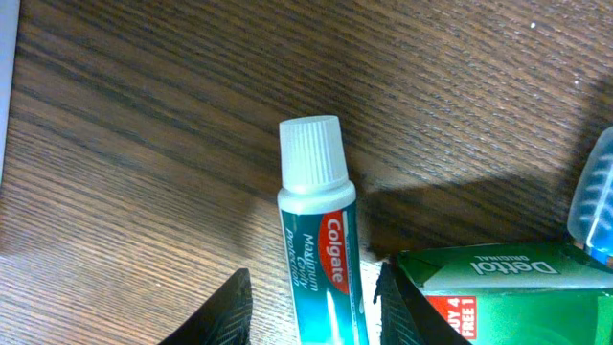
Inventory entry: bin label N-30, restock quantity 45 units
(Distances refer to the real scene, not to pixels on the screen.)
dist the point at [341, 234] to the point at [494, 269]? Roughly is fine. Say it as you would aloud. Five centimetres.
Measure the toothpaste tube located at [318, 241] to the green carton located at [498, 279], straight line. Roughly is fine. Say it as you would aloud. Five centimetres.
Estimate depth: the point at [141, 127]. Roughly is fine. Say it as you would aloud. Ten centimetres.
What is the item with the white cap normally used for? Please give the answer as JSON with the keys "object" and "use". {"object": "toothpaste tube", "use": "cleaning teeth"}
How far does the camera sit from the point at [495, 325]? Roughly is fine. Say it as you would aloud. Eight centimetres.
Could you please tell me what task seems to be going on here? The gripper seems to be reaching for an item on the wooden surface, probably to pick it up.
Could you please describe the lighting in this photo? The light is fairly bright but uneven, with soft shadows falling across the wooden surface.
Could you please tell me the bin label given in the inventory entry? The bin label given in the entry is N-30.
